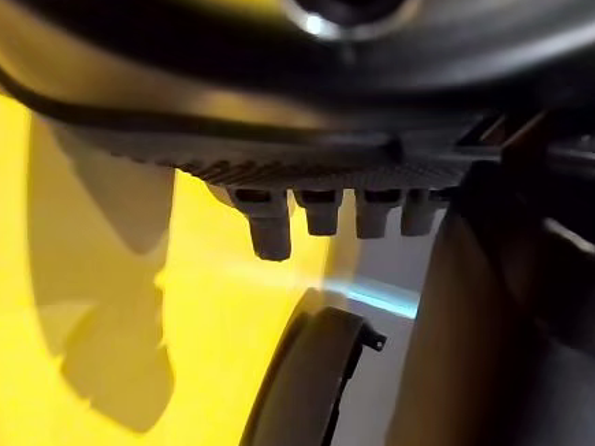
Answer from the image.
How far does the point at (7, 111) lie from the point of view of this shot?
82 mm

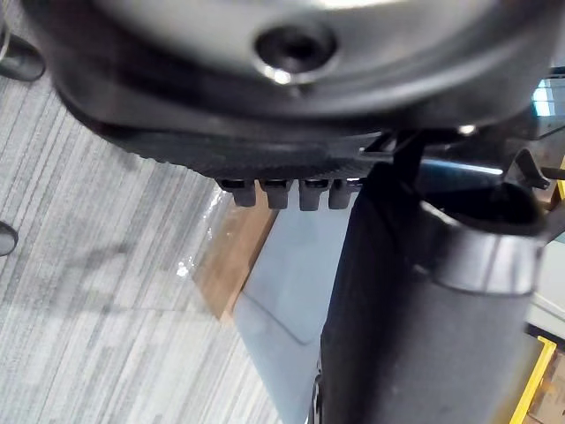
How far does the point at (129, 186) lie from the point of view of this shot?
573 mm

